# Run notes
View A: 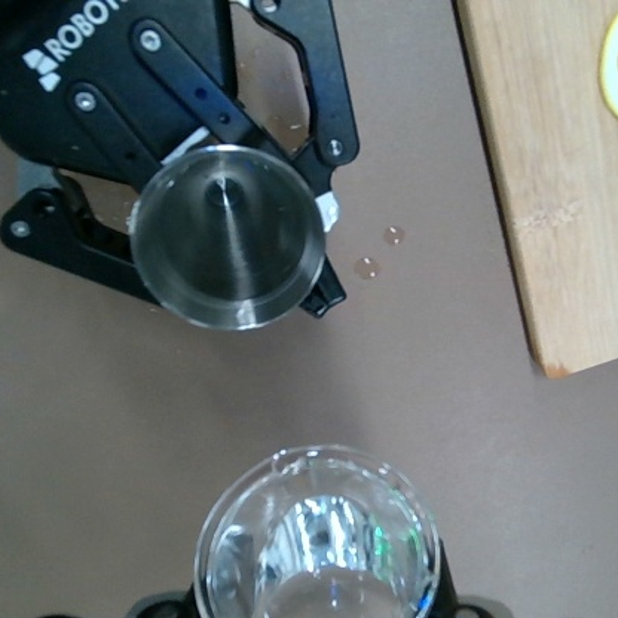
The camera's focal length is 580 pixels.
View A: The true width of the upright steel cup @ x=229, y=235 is 1.8 inches.
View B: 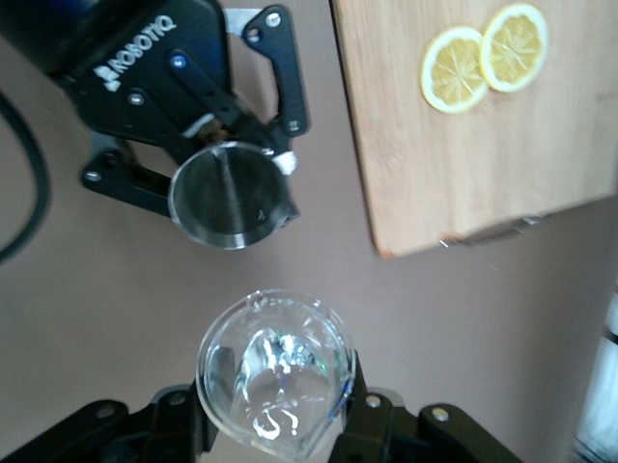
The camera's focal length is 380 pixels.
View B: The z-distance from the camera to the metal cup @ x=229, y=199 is 6.8 inches.
